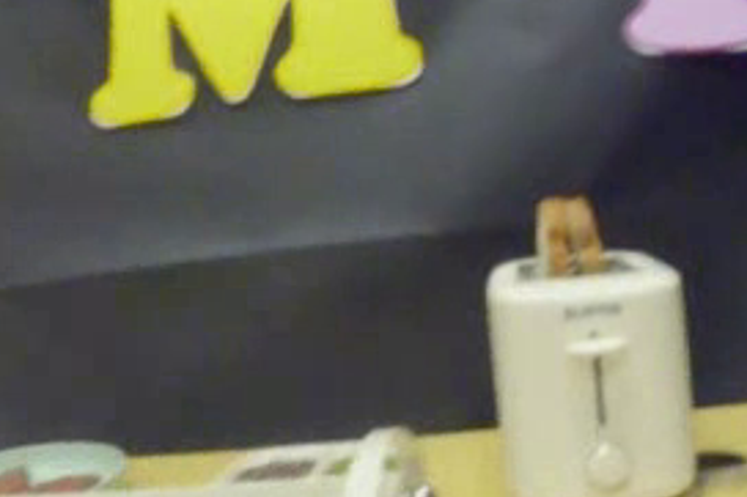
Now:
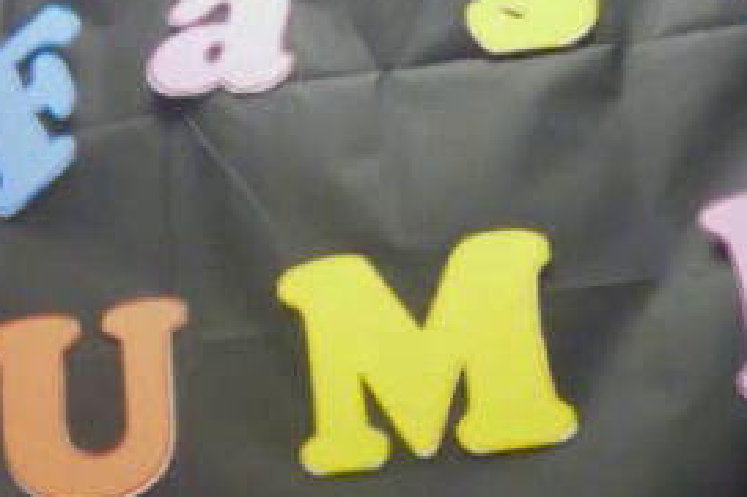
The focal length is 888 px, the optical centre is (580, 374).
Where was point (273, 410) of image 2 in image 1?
[65, 56]
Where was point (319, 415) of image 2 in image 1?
[116, 57]
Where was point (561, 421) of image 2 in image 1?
[403, 60]
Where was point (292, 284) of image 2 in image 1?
out of view
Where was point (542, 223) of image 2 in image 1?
out of view
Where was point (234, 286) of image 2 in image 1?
out of view
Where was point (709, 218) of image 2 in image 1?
out of view
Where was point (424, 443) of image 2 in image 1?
[236, 86]
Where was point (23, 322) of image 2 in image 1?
out of view
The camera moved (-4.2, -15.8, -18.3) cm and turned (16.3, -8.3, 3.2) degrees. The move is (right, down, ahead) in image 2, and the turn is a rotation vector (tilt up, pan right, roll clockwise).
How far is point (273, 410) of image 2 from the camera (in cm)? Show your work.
Same point in image 1: (65, 56)
Lens distortion: too large to triangulate
Depth by eye ≈ 106.1 cm
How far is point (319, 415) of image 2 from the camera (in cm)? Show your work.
Same point in image 1: (116, 57)
Lens distortion: too large to triangulate
Depth by eye ≈ 106.4 cm
